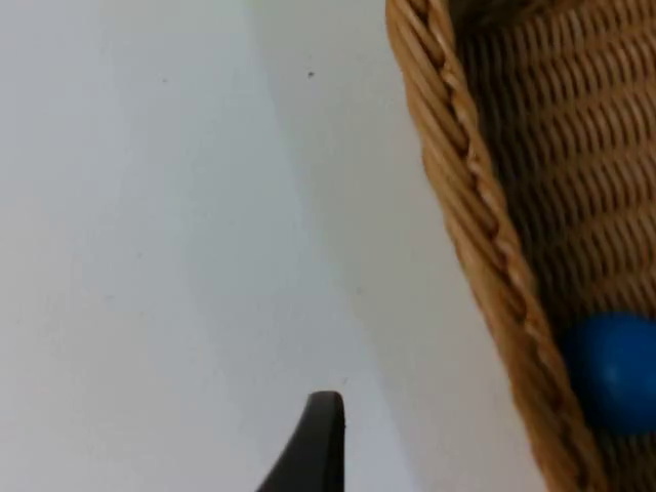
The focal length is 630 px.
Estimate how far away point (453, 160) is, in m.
0.186
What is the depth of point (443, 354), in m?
0.234
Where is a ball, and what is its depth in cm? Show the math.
Location: (613, 370)
Edge pixels: (609, 313), (609, 432)
Size in the image = 432 - 313 = 119 px
Real size ≈ 3.9 cm
Distance = focal length * real size / size in the image = 630 * 3.9 / 119 = 20.6 cm
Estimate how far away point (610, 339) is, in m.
0.207
